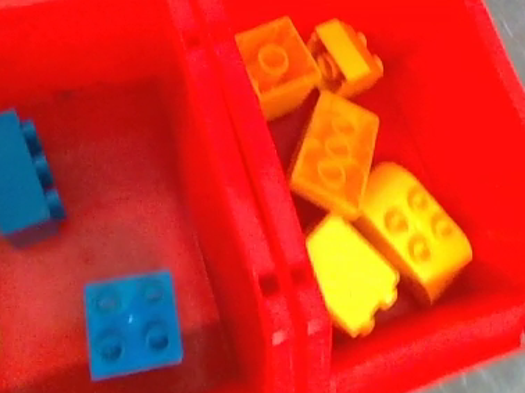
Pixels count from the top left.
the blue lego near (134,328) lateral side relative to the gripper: Left.
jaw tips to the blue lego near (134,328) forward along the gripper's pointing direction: 7 cm.
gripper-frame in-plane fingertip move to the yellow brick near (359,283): Right by 4 cm, then down by 9 cm.
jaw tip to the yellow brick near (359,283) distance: 14 cm.
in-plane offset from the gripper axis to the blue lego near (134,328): Left by 4 cm, then down by 8 cm.
